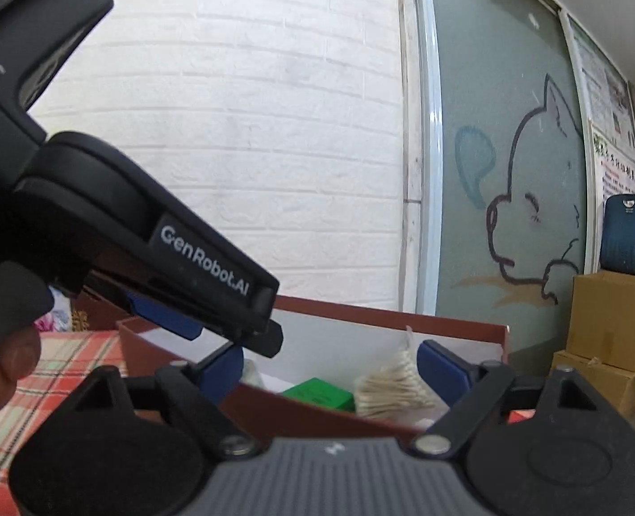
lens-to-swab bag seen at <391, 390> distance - 249 millimeters.
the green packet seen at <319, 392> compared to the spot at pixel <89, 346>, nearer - The green packet seen at <319, 392>.
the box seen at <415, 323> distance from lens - 281 millimeters.
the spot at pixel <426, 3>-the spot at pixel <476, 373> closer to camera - The spot at pixel <476, 373>.
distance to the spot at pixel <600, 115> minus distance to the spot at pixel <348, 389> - 677 millimeters.
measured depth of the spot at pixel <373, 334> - 302 millimeters.
